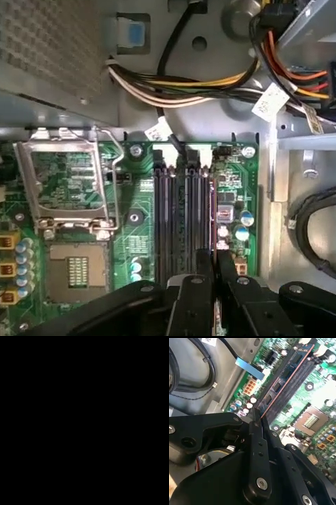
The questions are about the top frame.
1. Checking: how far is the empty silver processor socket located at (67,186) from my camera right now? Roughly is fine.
20cm
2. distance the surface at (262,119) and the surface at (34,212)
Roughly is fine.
16cm
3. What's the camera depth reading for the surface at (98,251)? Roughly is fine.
20cm
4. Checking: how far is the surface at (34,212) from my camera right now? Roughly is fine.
20cm
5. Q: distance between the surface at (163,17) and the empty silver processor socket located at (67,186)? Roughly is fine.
13cm
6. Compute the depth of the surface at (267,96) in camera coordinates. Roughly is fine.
17cm
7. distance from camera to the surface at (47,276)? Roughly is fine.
21cm
